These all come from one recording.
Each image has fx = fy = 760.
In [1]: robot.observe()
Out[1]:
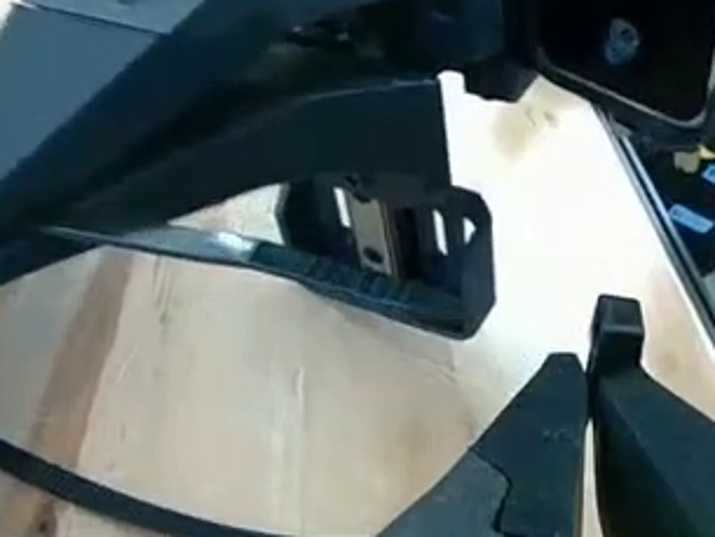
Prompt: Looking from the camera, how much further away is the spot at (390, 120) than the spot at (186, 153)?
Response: ~2.2 cm.

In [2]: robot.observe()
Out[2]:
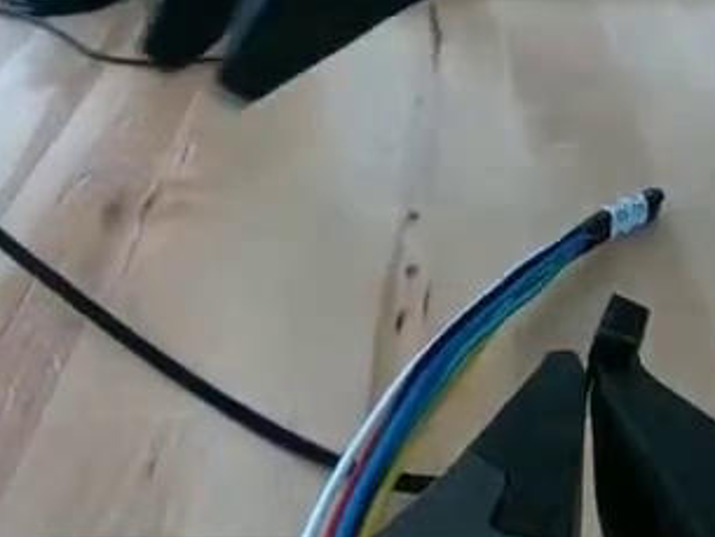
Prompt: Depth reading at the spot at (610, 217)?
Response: ~22.4 cm.

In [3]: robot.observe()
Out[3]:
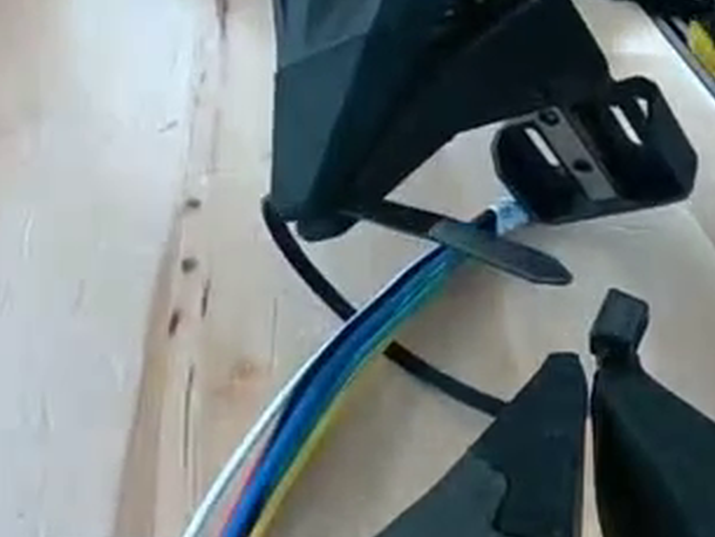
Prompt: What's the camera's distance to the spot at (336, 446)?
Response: ~18.2 cm.

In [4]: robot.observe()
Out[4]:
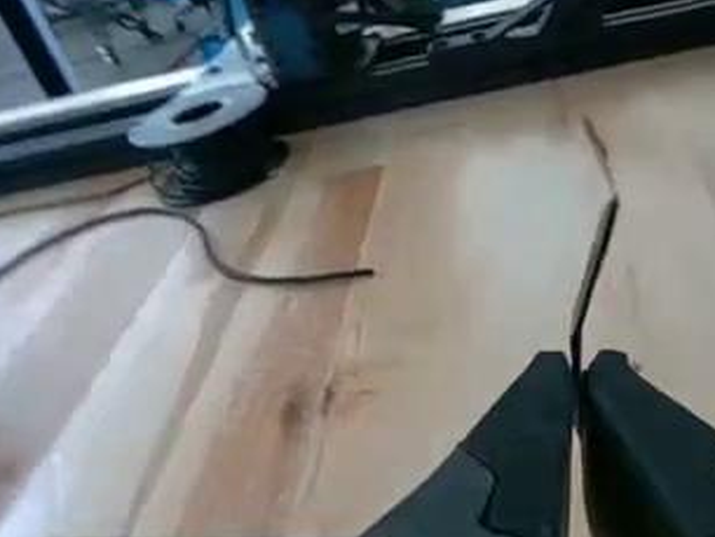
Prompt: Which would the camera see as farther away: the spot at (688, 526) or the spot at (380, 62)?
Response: The spot at (380, 62).

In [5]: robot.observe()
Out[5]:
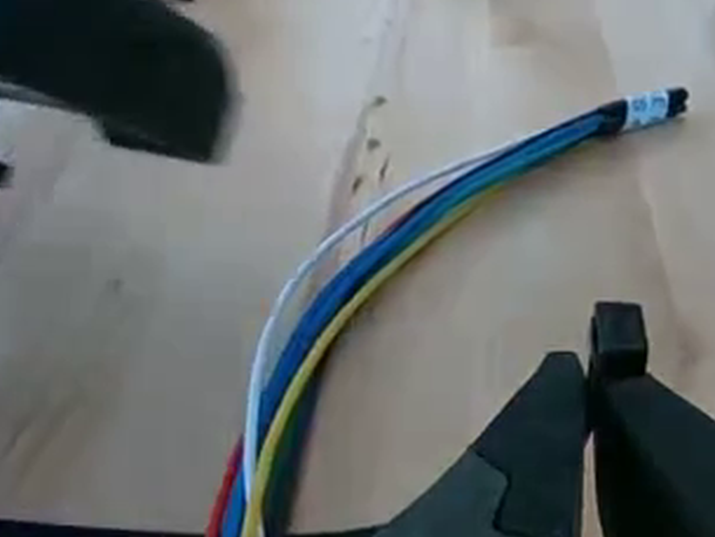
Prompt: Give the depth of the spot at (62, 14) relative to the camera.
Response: ~10.6 cm.

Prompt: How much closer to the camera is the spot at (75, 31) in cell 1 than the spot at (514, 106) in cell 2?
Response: 18.2 cm.

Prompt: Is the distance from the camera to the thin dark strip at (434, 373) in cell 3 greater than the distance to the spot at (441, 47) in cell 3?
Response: Yes.

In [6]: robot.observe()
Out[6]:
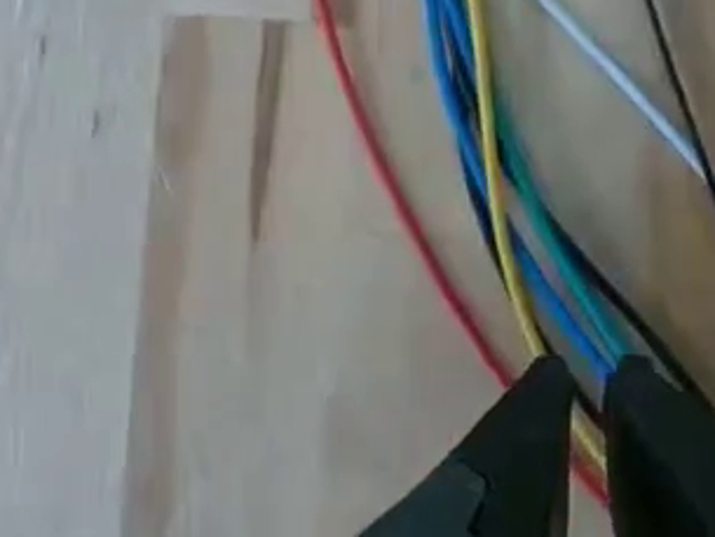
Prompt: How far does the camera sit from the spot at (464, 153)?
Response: ~14.5 cm.

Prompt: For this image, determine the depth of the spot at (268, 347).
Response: ~16.2 cm.

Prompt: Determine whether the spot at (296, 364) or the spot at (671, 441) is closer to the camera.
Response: The spot at (671, 441).

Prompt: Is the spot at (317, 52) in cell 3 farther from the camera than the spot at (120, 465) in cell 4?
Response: No.

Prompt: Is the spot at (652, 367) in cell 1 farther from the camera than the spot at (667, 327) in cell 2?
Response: Yes.

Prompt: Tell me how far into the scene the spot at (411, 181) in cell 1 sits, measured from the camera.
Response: ~16.4 cm.

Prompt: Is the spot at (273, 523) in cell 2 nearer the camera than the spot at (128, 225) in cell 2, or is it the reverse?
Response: The spot at (273, 523) in cell 2.

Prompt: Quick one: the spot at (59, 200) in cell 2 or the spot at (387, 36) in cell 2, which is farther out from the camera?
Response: The spot at (387, 36) in cell 2.

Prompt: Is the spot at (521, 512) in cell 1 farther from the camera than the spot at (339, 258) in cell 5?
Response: No.

